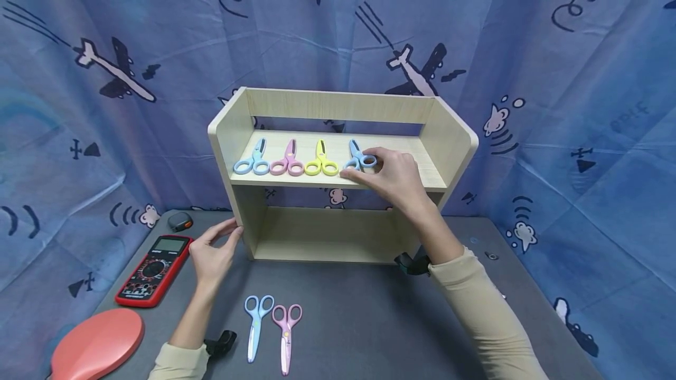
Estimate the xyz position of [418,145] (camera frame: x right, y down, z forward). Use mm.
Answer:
(201, -109, 556)

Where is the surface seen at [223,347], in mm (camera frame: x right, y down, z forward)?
(-185, 309, 449)

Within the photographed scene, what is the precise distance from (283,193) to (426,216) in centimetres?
46.8

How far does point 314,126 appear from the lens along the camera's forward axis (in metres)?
0.620

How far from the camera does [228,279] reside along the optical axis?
0.599 meters

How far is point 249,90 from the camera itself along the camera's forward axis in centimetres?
51.1

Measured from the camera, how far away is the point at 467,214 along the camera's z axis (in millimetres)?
790

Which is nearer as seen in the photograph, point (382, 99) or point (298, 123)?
point (382, 99)

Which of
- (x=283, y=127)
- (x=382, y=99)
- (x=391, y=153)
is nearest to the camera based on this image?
(x=391, y=153)

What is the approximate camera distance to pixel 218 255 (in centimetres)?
47.2

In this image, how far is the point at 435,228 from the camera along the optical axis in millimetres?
366

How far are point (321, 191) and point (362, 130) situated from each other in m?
0.236

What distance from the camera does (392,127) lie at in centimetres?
61.3

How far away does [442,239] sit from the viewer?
0.361 metres

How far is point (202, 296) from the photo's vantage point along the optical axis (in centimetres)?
43.7

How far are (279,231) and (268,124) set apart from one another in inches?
12.35

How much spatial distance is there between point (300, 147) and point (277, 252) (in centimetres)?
30.6

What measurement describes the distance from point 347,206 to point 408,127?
31.0 centimetres

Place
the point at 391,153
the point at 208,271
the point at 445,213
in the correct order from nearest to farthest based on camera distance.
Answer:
the point at 391,153 → the point at 208,271 → the point at 445,213

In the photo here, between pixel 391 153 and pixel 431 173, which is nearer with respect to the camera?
pixel 391 153

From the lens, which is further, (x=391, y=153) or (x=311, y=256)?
(x=311, y=256)

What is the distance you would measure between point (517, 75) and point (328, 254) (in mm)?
617

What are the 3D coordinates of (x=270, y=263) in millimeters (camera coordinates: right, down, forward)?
(-139, 201, 623)
